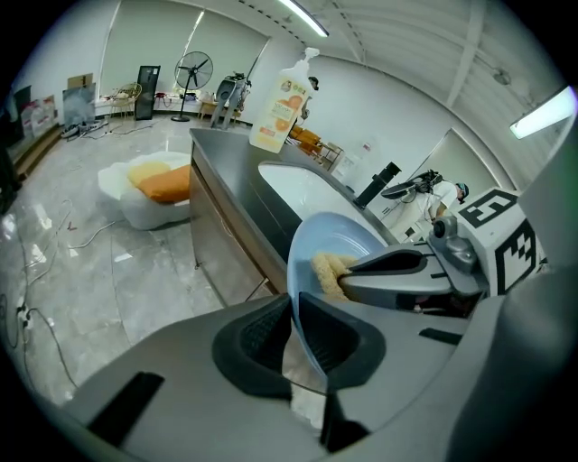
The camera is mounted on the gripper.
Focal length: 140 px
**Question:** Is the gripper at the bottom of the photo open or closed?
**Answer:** Closed on the plate

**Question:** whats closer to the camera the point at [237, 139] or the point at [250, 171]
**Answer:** point at [250, 171]

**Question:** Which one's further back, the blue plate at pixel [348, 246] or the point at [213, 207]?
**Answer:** point at [213, 207]

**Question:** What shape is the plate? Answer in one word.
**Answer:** Round

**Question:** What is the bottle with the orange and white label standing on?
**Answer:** The grey counter

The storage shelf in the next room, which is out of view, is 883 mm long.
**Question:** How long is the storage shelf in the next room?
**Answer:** The storage shelf in the next room is 883 mm long.

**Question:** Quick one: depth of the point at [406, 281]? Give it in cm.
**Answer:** 8.8

